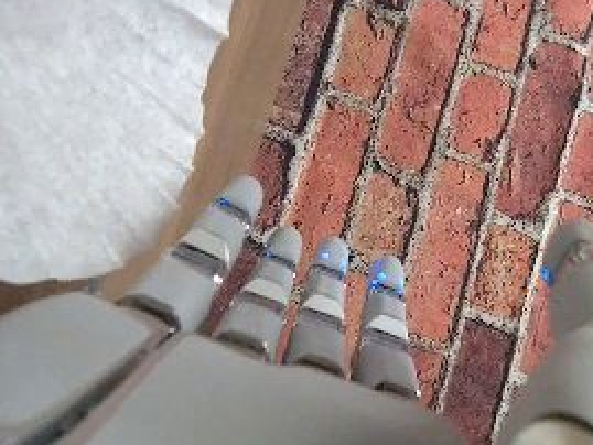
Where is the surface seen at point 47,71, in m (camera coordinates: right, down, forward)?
(-0.074, -0.042, 0.168)

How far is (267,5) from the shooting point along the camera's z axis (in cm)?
40.0

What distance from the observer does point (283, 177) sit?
51.8cm

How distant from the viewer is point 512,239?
0.492 metres

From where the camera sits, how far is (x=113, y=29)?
19.3 centimetres

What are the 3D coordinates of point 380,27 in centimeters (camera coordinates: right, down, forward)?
(9.4, -19.3, 53.0)

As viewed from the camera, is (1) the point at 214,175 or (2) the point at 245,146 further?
(2) the point at 245,146

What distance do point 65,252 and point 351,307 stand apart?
388 mm

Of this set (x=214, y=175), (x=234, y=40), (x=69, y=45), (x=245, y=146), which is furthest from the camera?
(x=245, y=146)

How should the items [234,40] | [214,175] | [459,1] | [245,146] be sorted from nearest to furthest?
1. [234,40]
2. [214,175]
3. [245,146]
4. [459,1]

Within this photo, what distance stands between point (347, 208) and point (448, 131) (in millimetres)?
134

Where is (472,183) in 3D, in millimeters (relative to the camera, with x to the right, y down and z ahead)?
(191, -38, 502)

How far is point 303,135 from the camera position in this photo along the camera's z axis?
52.2 cm

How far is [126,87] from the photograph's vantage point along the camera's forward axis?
19.8cm

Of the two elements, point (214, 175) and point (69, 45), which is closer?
point (69, 45)

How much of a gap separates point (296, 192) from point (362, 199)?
69 mm

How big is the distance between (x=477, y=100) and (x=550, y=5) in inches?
5.21

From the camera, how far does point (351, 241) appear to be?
0.505 meters

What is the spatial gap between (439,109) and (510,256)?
16.5 cm

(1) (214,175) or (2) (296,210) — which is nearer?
(1) (214,175)

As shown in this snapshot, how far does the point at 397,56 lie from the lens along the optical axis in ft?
1.718

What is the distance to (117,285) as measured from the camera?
10.91 inches

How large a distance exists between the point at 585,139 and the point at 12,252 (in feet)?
1.776
